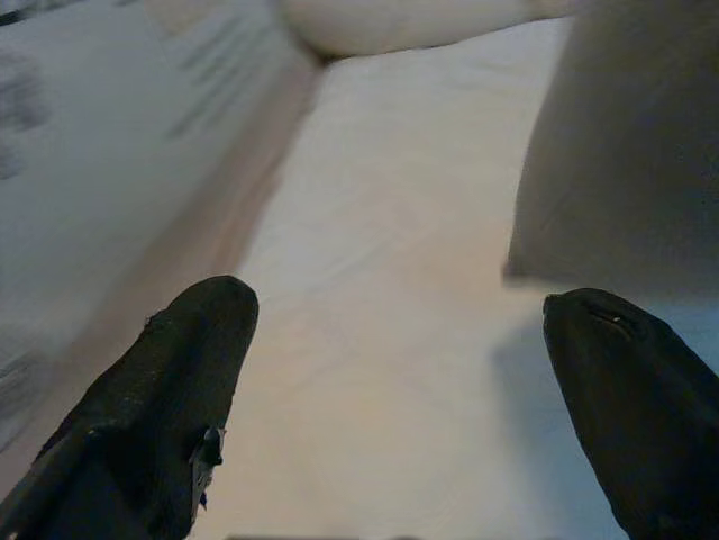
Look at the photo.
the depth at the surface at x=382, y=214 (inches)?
I'd estimate 19.3 inches.
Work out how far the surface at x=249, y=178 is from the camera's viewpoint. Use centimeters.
Maybe 54.8 centimeters.
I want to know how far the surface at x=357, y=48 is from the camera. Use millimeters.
The depth is 917 millimeters.
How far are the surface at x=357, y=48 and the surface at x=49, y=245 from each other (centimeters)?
Looks like 76.9 centimeters.
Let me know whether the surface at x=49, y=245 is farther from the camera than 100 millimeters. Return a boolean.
true
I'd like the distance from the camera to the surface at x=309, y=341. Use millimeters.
It's about 364 millimeters away.
